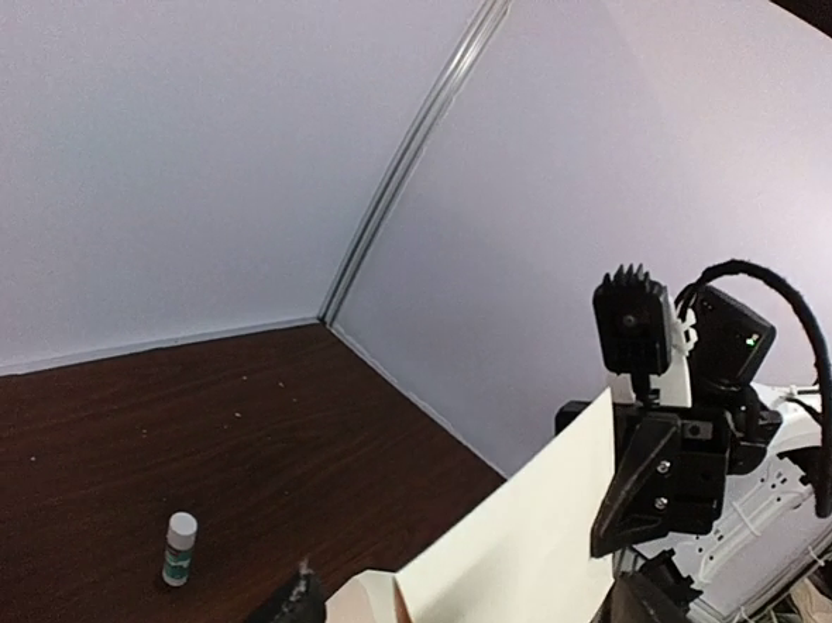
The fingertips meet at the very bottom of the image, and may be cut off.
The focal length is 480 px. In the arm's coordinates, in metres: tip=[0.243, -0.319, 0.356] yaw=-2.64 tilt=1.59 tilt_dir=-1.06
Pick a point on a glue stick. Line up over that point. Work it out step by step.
Glue stick: pixel (184, 525)
Where the gripper would land: (447, 621)
Offset right in the picture ~ -0.122 m
Offset up in the picture ~ 0.174 m
Picture right, in the arm's axes = (cos(yaw), sin(yaw)) = (cos(-2.64), sin(-2.64)) = (-0.877, -0.481)
Picture up, in the arm's axes = (-sin(yaw), cos(yaw)) = (0.481, -0.877)
Move = offset right * picture right + offset up * picture up = -0.122 * (-0.877, -0.481) + 0.174 * (0.481, -0.877) = (0.191, -0.094) m
New position = tip + move = (0.243, -0.319) + (0.191, -0.094) = (0.434, -0.413) m
Length of the move = sqrt(0.191**2 + (-0.094)**2) = 0.213 m
Already lined up (within 0.02 m)? 0.213 >= 0.02, so no
